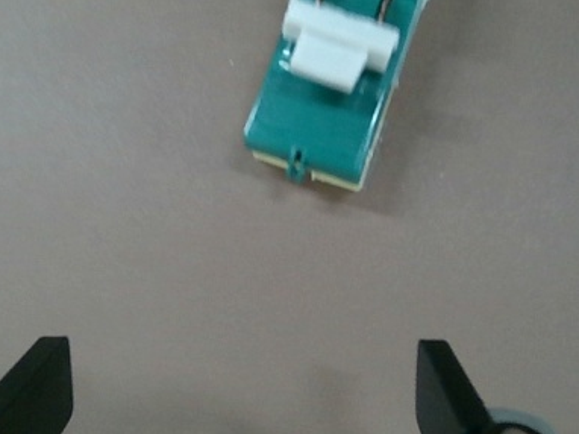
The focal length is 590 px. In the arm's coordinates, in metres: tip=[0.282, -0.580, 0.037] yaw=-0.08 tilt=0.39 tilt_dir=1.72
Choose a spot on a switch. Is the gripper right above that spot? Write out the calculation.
Switch: pixel (352, 38)
Going straight down, the gripper lands at: (267, 361)
Offset right in the image ≈ 0.036 m
Offset up in the image ≈ 0.103 m
Image right, in the arm's axes = (cos(yaw), sin(yaw)) = (cos(-0.08), sin(-0.08)) = (0.997, -0.080)
Image up, in the arm's axes = (-sin(yaw), cos(yaw)) = (0.080, 0.997)
Move = offset right × image right + offset up × image up = 0.036 × (0.997, -0.080) + 0.103 × (0.080, 0.997) = (0.044, 0.100) m
Goal = tip + move = (0.282, -0.580) + (0.044, 0.100) = (0.326, -0.480) m
Distance to move = √(0.044² + 0.100²) = 0.109 m
Lined up (within 0.02 m)? 0.109 ≥ 0.02, so no
